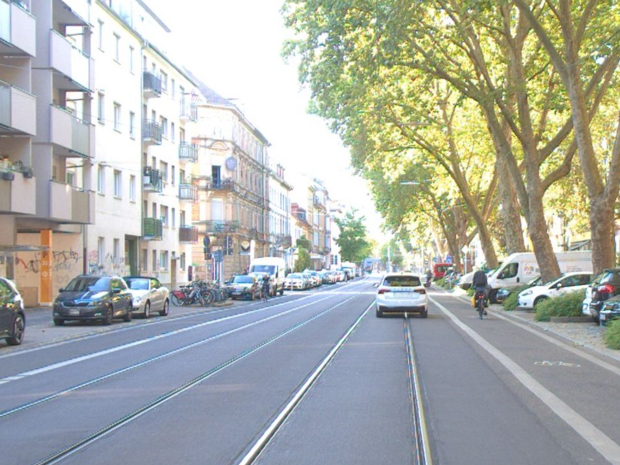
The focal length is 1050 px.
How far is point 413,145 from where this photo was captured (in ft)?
237

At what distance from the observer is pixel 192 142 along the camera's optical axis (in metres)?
76.6

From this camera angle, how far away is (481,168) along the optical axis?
71.7m

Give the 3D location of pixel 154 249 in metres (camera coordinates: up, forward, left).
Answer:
(-1.01, 65.61, 9.46)

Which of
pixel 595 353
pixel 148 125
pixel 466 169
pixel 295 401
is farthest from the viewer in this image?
pixel 466 169

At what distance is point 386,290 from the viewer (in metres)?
33.6

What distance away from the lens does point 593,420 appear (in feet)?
34.7

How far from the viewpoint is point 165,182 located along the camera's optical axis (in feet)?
224

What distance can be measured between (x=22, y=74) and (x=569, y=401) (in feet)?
105

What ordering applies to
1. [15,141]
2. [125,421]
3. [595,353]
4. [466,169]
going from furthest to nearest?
[466,169], [15,141], [595,353], [125,421]

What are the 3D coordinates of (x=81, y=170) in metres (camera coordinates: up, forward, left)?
(2.76, 50.71, 10.68)

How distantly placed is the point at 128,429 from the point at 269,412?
1579mm

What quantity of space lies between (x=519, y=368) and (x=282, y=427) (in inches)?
276

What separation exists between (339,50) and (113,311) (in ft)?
55.8

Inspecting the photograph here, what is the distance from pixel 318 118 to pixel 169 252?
536 inches

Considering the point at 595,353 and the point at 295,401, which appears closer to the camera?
the point at 295,401

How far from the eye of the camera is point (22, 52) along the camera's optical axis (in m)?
39.9

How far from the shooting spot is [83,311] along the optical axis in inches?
1255

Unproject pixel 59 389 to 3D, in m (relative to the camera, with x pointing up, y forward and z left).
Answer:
(-1.94, 13.87, 3.22)

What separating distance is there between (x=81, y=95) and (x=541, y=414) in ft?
140

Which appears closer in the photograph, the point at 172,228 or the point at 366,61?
the point at 366,61

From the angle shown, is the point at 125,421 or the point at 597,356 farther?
the point at 597,356

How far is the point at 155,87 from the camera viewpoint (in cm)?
6218
